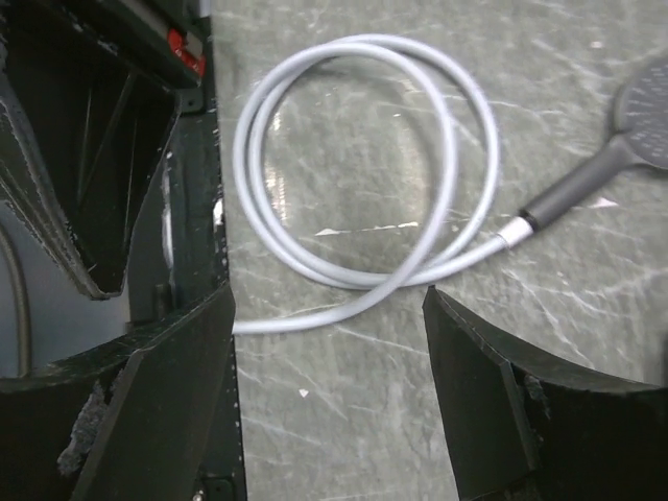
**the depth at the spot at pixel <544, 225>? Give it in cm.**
~41.9 cm.

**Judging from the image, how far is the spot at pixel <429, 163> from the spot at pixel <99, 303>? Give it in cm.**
~40.9 cm.

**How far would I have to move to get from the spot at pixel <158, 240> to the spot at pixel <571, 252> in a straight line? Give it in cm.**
~46.0 cm.

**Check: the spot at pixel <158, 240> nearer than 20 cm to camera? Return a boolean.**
False

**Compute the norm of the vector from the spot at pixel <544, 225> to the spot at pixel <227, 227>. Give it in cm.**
~34.2 cm.

